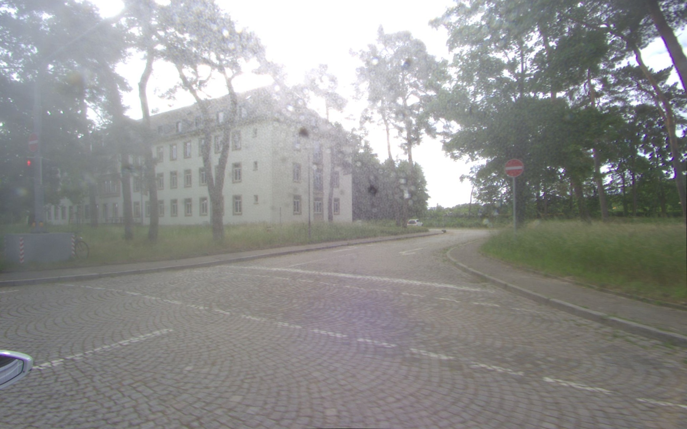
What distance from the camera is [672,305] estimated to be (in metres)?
5.72

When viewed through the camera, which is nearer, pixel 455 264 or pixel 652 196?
pixel 455 264

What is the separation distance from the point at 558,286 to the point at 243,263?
9.80 m

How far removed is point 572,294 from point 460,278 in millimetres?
2982

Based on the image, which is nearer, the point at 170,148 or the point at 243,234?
the point at 243,234

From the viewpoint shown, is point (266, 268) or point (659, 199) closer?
point (266, 268)

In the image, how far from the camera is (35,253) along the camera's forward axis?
1108 centimetres

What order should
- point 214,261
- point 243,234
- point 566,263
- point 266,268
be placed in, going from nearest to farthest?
point 566,263 < point 266,268 < point 214,261 < point 243,234

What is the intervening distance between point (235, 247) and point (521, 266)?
1175 centimetres

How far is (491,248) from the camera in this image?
13.1 m

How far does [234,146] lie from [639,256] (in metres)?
38.8

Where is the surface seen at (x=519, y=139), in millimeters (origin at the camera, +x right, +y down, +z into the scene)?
(8248, -3699, 16508)

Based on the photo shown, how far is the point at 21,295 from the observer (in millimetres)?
7052

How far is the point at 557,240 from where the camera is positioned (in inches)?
354

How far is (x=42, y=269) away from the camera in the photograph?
10.8 meters

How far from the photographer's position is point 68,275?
9.87 meters

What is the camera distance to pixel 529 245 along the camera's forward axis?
10.3 meters

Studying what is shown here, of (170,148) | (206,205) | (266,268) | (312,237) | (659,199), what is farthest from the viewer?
(659,199)

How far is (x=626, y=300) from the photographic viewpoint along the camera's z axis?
6.30 meters

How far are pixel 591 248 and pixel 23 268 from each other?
1561 cm

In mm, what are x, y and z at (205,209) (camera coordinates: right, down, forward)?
(-16859, -1401, 42925)

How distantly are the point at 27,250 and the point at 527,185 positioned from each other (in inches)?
768

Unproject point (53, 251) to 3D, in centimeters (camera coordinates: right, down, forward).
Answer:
(-951, 95, 1150)
